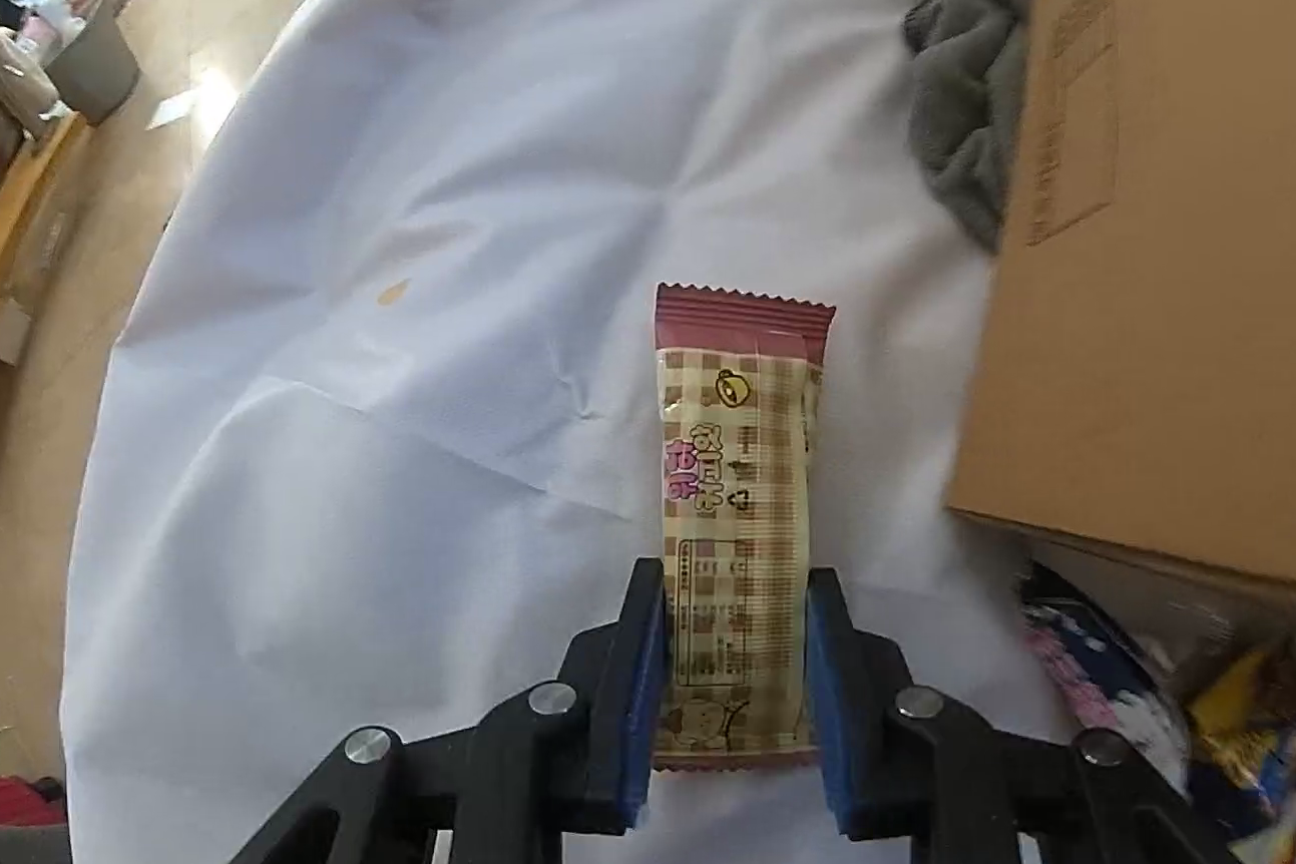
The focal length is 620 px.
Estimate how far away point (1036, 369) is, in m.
0.109
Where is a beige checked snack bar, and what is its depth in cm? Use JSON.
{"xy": [740, 488], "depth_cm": 11.8}
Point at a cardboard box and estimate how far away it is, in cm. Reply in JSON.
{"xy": [1181, 268], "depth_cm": 7.0}
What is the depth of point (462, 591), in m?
0.117
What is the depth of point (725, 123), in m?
0.156
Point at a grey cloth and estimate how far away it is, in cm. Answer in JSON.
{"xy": [970, 17], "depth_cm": 15.2}
